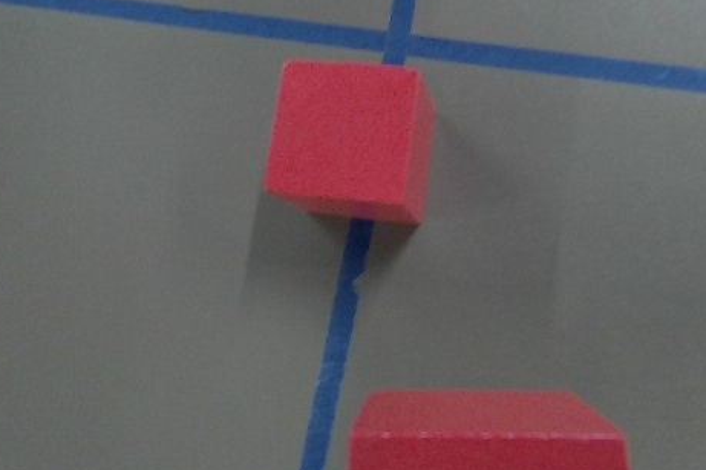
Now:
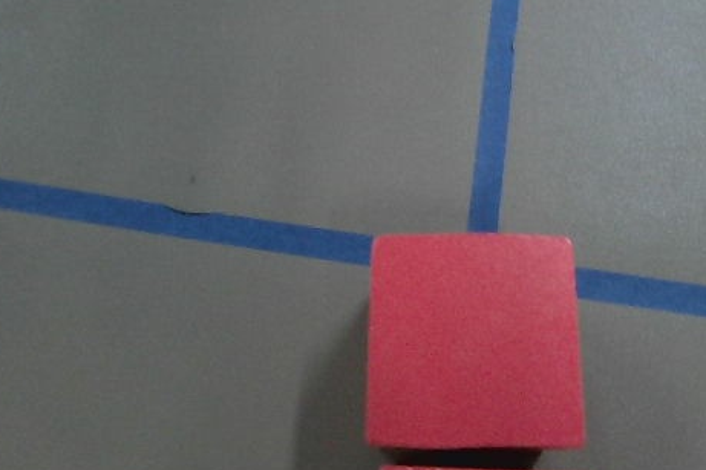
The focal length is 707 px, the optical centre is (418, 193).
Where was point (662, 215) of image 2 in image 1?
[540, 0]
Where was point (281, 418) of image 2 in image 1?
[255, 148]
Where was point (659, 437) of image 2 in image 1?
[518, 160]
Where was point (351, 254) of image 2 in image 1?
[305, 37]
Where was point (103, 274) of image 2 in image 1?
[137, 56]
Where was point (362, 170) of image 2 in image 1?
out of view
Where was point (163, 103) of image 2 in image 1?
out of view
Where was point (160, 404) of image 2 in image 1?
[177, 140]
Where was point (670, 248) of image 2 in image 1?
[543, 26]
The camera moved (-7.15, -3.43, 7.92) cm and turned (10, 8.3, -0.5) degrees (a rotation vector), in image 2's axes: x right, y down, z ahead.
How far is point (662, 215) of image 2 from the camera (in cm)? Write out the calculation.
Match in image 1: (540, 0)
Lens distortion: small
Corrected for the turn = (540, 0) rotated by (-10, -8.3, 0.5) degrees = (435, 130)
Shift in x = 435 − 662 = -227 px
Pixels from centre = 435 − 418 = 17 px
Depth = (focal length × move right − pixels from centre × move ahead) / shift = (707 × (-7.15) − 17 × 7.92) / (-227) = (-5055.05 − 134.64) / (-227) = -5189.69 / (-227) = 22.9 cm
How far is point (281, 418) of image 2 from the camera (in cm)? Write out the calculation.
Match in image 1: (255, 148)
Lens distortion: small
Corrected for the turn = (255, 148) rotated by (-10, -8.3, 0.5) degrees = (141, 271)
Shift in y = 271 − 418 = -147 px
Pixels from centre = 271 − 193 = 78 px
Depth = (focal length × move down − pixels from centre × move ahead) / shift = (707 × (-3.43) − 78 × 7.92) / (-147) = (-2425.01 − 617.76) / (-147) = -3042.77 / (-147) = 20.7 cm
